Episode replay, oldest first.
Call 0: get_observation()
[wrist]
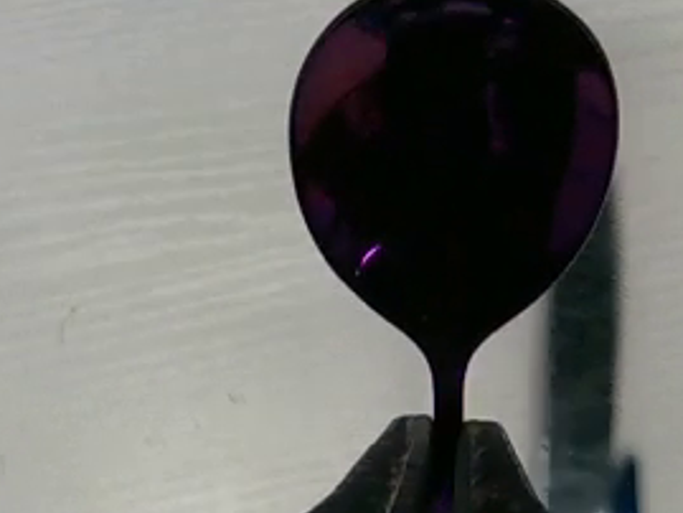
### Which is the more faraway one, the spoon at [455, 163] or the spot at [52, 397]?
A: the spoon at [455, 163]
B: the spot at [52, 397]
B

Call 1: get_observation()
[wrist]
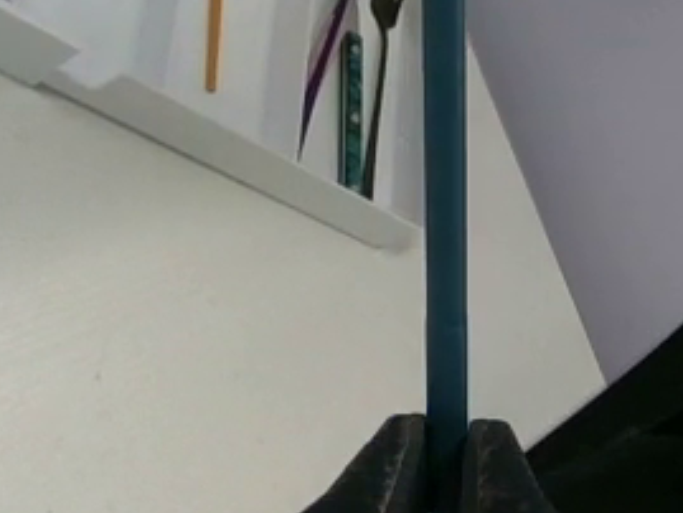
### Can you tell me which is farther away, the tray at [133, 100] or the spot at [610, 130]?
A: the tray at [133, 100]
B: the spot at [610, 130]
B

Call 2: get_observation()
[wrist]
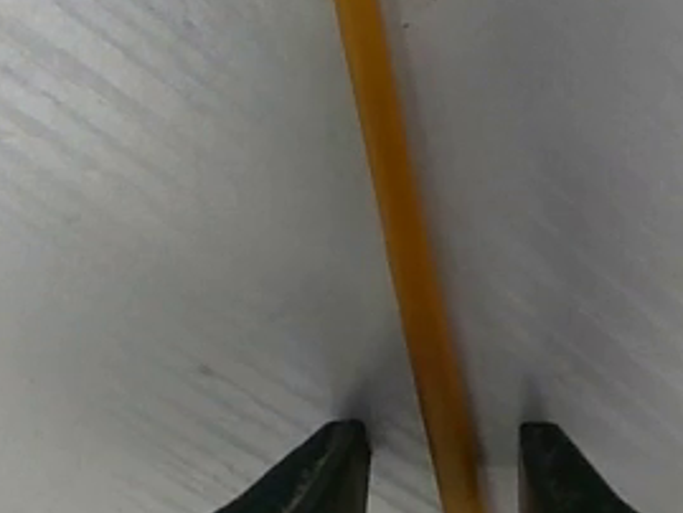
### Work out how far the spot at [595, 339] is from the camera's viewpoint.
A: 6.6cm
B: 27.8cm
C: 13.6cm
C

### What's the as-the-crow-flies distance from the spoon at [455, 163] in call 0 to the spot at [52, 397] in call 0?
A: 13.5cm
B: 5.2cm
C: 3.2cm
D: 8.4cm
A

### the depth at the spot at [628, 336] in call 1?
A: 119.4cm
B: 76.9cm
B

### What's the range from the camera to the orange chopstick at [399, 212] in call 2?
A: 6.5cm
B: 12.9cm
B

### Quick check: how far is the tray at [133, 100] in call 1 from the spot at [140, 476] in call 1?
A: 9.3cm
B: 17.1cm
B

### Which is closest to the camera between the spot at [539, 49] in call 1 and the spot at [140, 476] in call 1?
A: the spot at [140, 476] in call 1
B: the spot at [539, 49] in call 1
A

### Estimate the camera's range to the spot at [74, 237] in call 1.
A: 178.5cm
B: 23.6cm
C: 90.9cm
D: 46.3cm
D

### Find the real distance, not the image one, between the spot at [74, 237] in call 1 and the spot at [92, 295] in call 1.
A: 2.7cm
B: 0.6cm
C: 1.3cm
A

